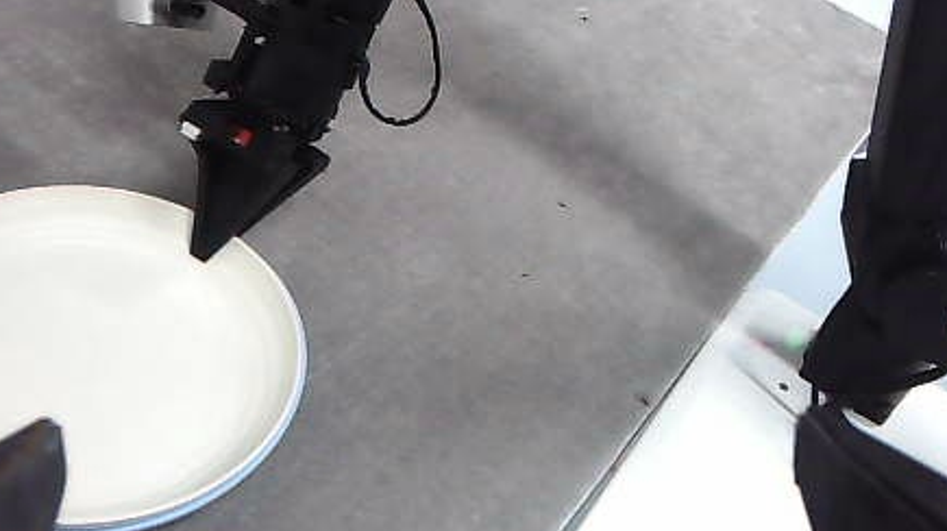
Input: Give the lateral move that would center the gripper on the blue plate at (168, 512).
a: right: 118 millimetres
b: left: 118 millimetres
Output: b
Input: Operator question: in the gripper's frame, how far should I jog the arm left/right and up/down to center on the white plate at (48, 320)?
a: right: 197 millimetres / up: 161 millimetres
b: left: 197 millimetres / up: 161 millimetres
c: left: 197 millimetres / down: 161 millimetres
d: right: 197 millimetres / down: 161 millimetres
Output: c
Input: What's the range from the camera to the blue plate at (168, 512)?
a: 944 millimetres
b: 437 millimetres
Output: b
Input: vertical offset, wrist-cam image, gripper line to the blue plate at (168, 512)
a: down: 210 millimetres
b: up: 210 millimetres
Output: a
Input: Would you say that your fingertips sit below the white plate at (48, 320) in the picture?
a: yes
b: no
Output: a
